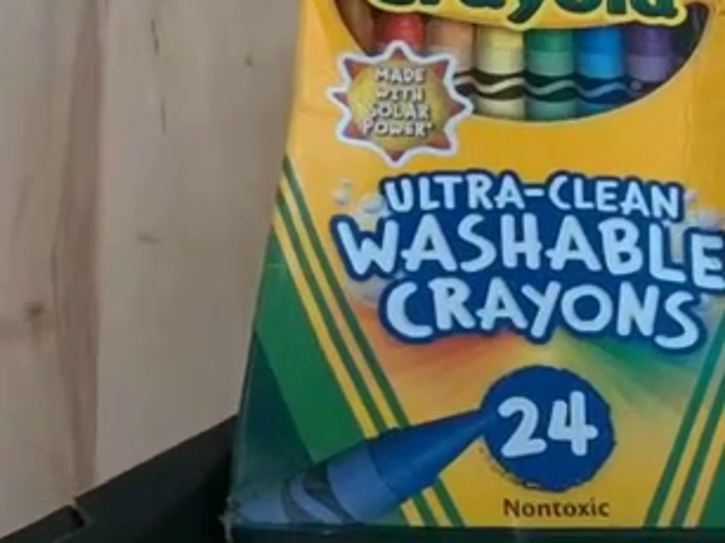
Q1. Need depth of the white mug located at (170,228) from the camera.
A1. I can't spot any white mug.

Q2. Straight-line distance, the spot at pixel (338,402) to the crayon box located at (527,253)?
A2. ~0.030 m.

